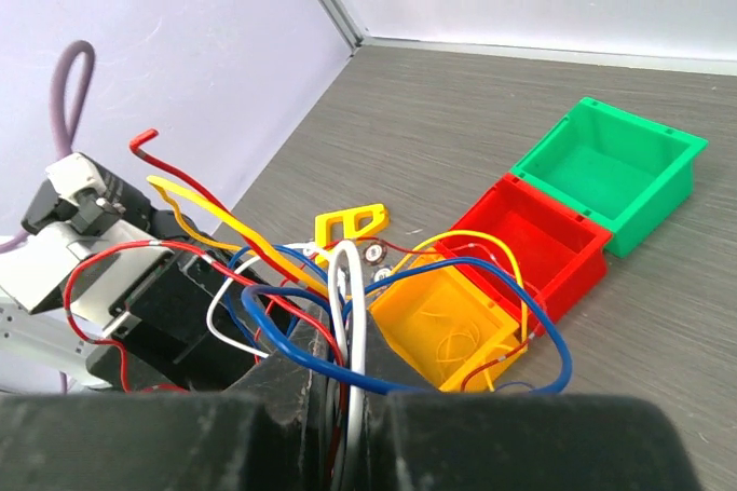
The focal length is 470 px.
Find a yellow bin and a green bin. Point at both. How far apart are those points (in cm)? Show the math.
Yellow bin: pixel (447, 328), depth ≈ 56.3 cm
Green bin: pixel (609, 164), depth ≈ 55.4 cm
Difference across the image ≈ 27.6 cm
Depth difference = 56.3 - 55.4 = 0.9 cm
Straight-line distance = sqrt(difference across the image^2 + depth difference^2) = sqrt(27.6^2 + 0.9^2) = 27.6 cm
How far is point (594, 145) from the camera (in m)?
0.566
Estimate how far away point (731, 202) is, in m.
0.466
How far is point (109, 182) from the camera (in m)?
0.304
